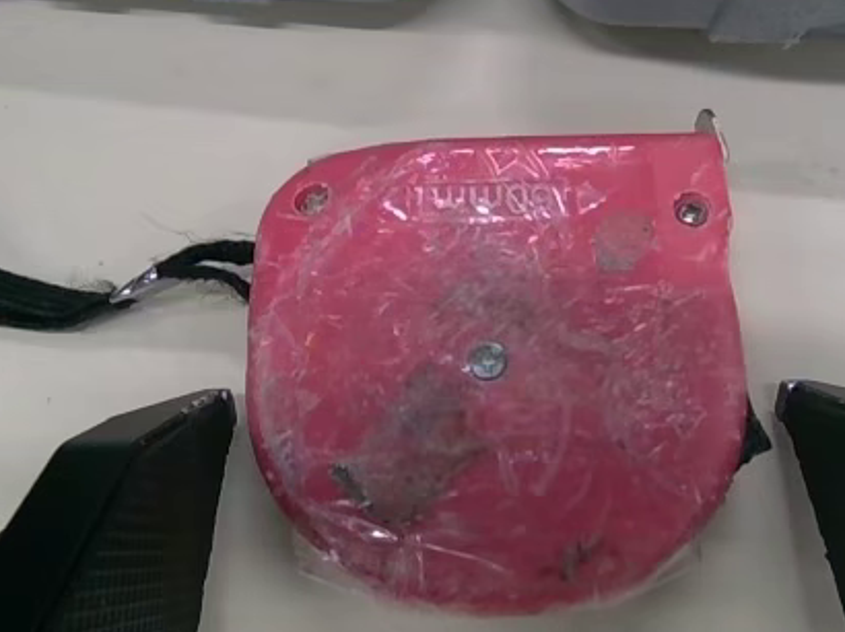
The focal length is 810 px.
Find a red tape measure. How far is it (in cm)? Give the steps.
Position in the image: (499, 394)
Endpoints: (245, 385), (744, 367)
Size in pixels = √((744 − 245)² + (385 − 367)²) = 499 px
Physical size ≈ 5.4 cm
Distance = focal length × physical size ÷ size in pixels = 810 × 5.4 ÷ 499 = 8.8 cm
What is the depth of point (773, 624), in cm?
9.2
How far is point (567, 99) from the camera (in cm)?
11.4
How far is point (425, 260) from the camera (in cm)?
9.0
